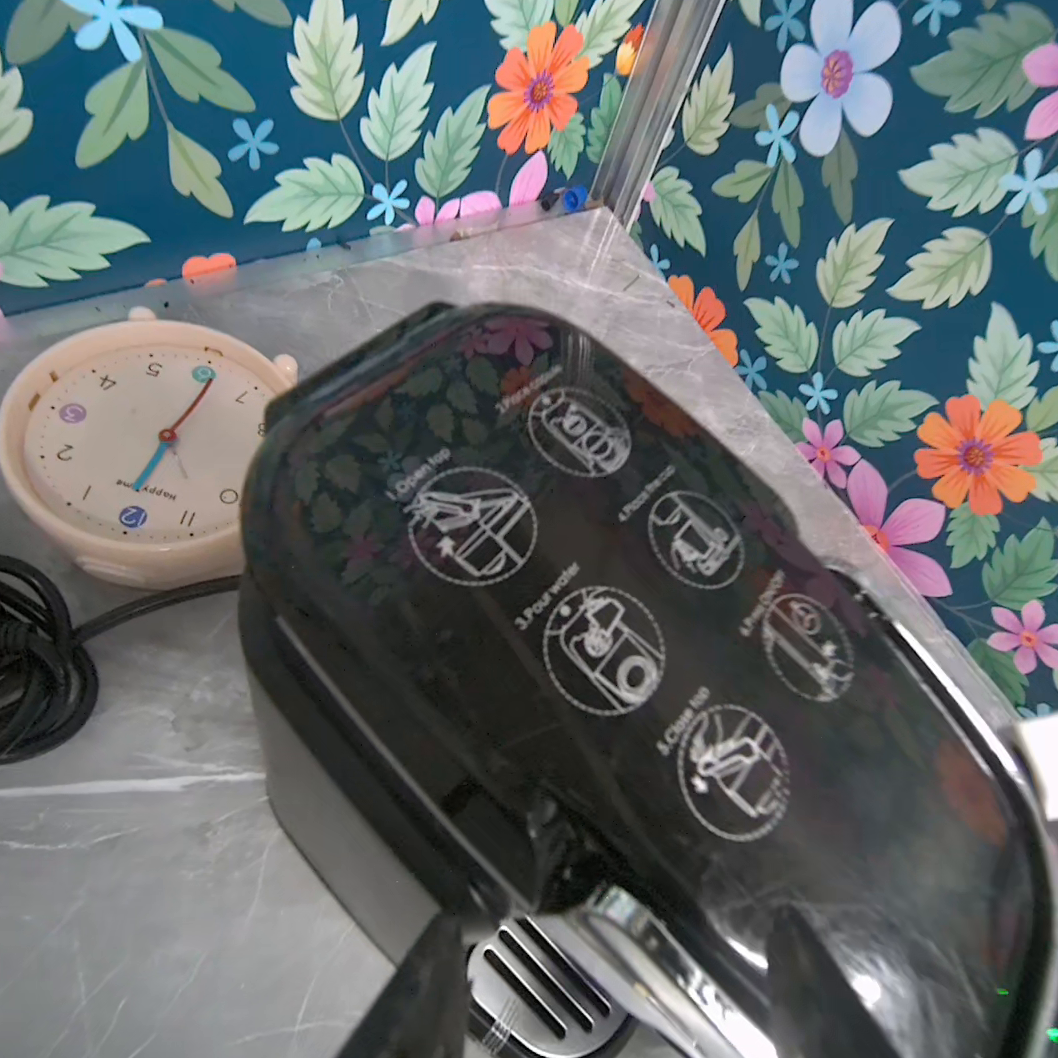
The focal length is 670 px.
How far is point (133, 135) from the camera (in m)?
0.344
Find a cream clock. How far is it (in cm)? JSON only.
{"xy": [137, 450], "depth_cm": 31.3}
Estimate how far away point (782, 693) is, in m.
0.128
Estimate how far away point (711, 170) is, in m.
0.548
